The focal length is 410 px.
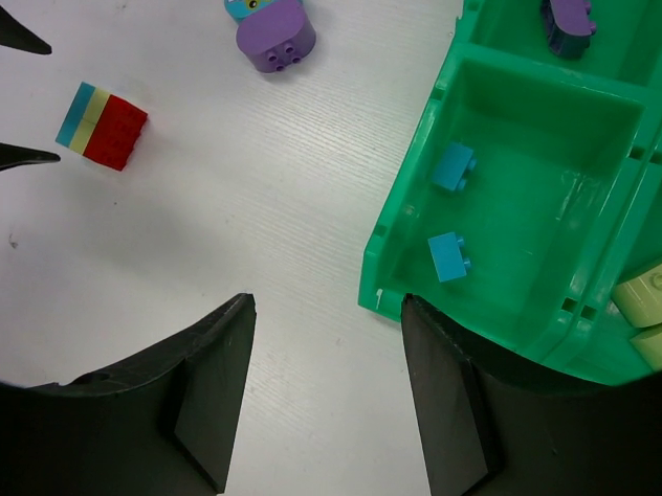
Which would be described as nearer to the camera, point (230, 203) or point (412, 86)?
point (412, 86)

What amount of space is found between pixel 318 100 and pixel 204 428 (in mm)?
311

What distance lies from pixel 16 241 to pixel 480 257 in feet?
1.501

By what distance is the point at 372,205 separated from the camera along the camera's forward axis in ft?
1.098

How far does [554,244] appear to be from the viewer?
28.6 centimetres

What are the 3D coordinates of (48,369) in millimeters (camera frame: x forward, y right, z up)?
(399, -278, -120)

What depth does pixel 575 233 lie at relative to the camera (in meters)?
0.250

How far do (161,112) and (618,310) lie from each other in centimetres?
41.6

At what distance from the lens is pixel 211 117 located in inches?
14.96

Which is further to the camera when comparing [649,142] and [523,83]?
[523,83]

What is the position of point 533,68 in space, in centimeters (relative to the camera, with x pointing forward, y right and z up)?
(23.2, 11.5, 10.2)

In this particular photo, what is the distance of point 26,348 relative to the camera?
0.408 m

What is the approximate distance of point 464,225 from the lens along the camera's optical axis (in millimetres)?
312

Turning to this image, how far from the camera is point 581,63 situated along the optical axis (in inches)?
11.90

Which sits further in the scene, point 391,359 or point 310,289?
point 310,289

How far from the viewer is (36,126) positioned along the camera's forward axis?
1.423 ft

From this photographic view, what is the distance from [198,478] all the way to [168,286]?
30.9 centimetres
